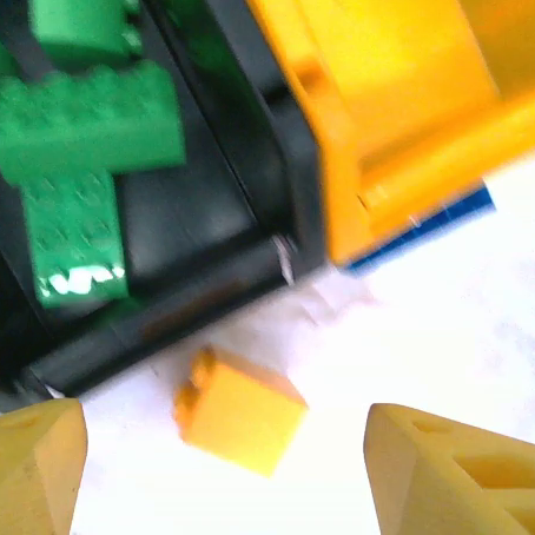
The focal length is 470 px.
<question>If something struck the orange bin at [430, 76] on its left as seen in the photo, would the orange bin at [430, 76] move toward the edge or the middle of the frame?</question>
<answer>the edge</answer>
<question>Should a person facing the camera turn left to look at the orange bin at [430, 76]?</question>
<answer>yes</answer>
